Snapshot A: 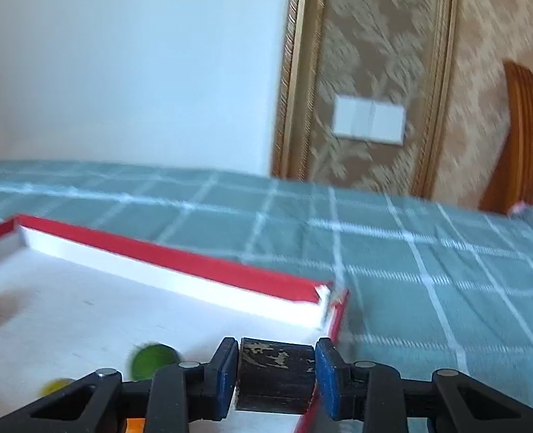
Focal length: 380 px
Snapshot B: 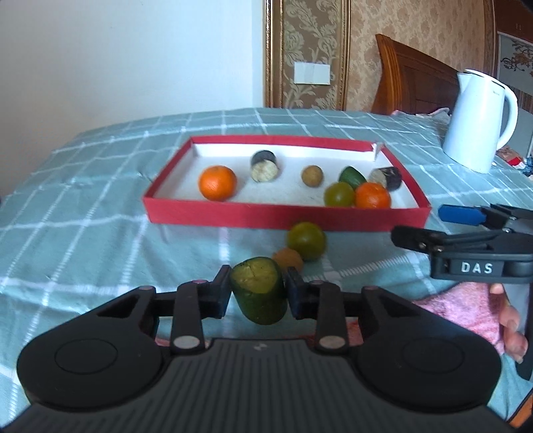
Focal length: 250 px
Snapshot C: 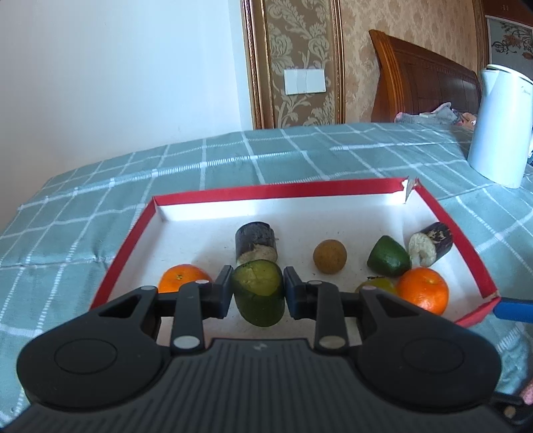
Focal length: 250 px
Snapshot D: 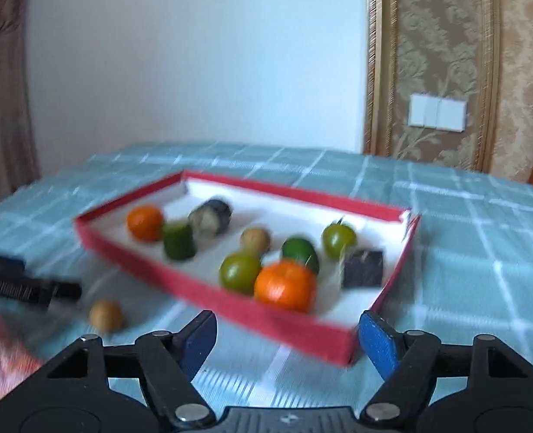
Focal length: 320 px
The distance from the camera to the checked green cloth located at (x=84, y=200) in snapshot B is 29.6cm.
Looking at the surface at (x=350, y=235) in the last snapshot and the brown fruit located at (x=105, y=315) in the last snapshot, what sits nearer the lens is the brown fruit located at (x=105, y=315) in the last snapshot.
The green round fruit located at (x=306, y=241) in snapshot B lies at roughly 20.4cm from the camera.
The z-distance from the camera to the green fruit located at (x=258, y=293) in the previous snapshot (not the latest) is 13.2cm.
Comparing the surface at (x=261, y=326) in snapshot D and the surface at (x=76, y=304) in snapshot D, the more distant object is the surface at (x=76, y=304) in snapshot D.
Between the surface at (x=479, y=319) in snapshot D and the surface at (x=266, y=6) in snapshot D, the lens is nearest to the surface at (x=479, y=319) in snapshot D.
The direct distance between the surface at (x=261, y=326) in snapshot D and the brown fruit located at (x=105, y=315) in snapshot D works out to 11.3cm.
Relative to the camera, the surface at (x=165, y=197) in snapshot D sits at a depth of 43.5cm.
